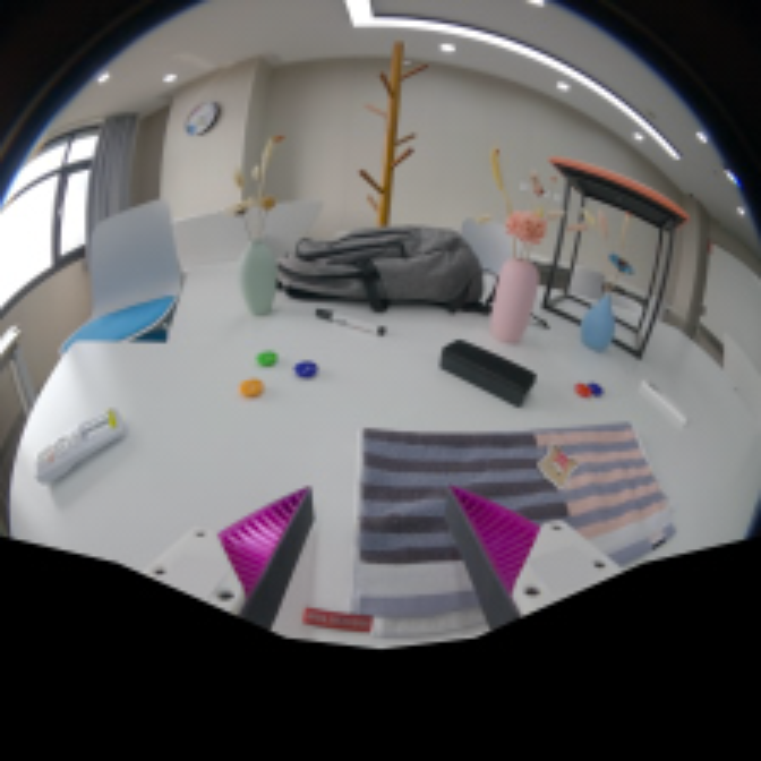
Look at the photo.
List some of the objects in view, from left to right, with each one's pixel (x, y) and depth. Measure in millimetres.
1. blue chair: [205, 239]; 1224 mm
2. orange disc: [249, 385]; 325 mm
3. green vase: [259, 273]; 484 mm
4. green disc: [266, 358]; 381 mm
5. dark blue disc: [307, 368]; 365 mm
6. gray backpack: [378, 266]; 546 mm
7. striped cloth: [409, 565]; 168 mm
8. blue chair: [490, 246]; 1417 mm
9. black case: [497, 375]; 351 mm
10. pink vase: [518, 280]; 453 mm
11. blue vase: [599, 324]; 514 mm

